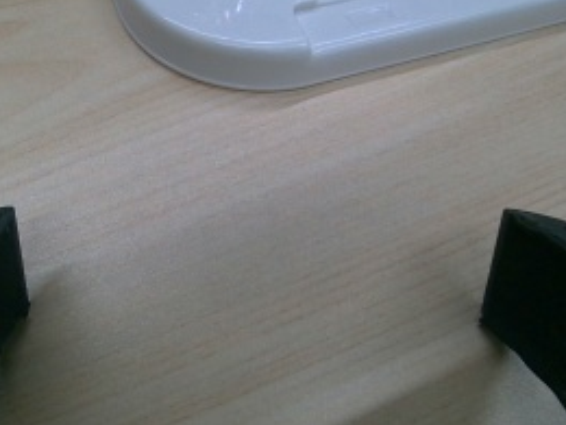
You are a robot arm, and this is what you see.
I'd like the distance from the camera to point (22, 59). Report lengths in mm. 117
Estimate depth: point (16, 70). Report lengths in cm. 11.5
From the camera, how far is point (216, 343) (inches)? 3.7
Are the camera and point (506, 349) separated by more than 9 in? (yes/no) no
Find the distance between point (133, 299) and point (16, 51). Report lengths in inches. 3.1
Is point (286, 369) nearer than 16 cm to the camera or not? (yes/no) yes
